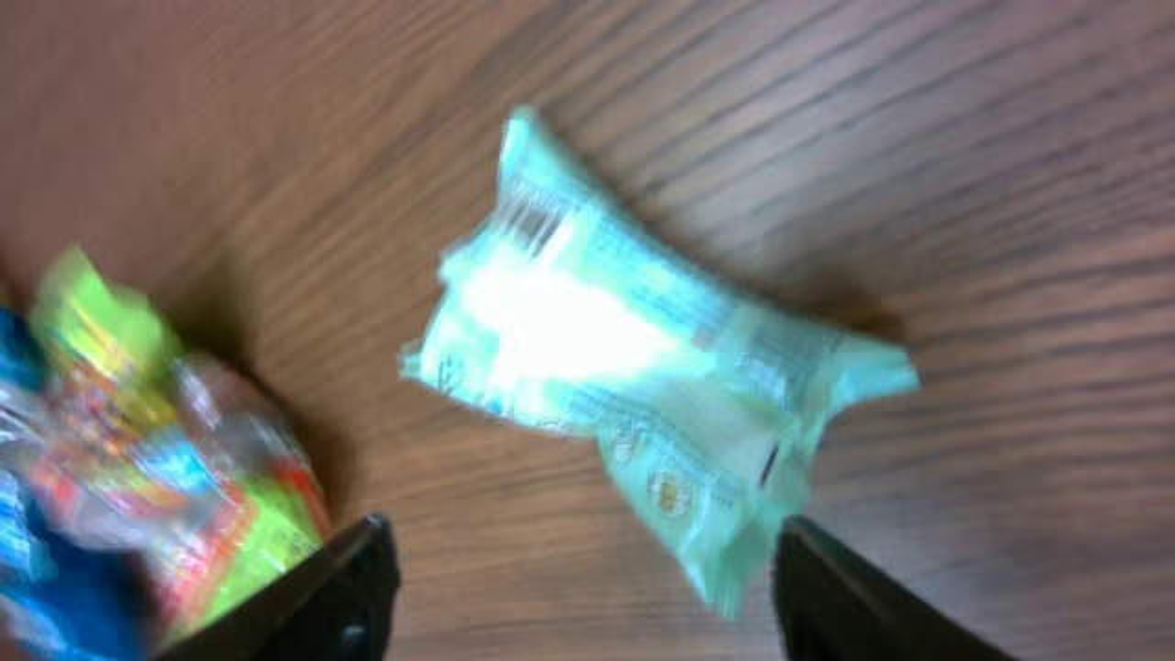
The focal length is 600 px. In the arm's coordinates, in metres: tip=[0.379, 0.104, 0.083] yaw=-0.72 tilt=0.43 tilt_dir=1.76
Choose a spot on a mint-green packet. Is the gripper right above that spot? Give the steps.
Mint-green packet: at (593, 340)
Spot straight below the gripper: (658, 435)
Offset right in the picture ≈ -0.018 m
Offset up in the picture ≈ 0.022 m
Picture right, in the arm's axes = (cos(yaw), sin(yaw)) = (cos(-0.72), sin(-0.72)) = (0.752, -0.659)
Picture up, in the arm's axes = (-sin(yaw), cos(yaw)) = (0.659, 0.752)
Move = offset right × picture right + offset up × picture up = -0.018 × (0.752, -0.659) + 0.022 × (0.659, 0.752) = (0.001, 0.028) m
Target = tip + move = (0.379, 0.104) + (0.001, 0.028) = (0.380, 0.132) m
Length of the move = √(0.001² + 0.028²) = 0.028 m
Lined up (within 0.02 m)? 0.028 ≥ 0.02, so no
